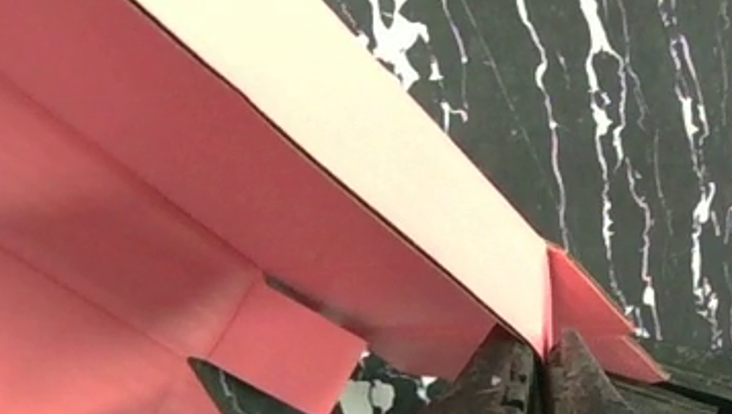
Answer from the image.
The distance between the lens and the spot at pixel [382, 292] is 6.4 in.
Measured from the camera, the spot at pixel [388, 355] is 8.0 in away.
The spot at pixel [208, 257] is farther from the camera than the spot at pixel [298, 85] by 2.5 in.
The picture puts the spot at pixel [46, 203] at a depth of 6.8 in.
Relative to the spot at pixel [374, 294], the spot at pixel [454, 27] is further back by 3.4 in.
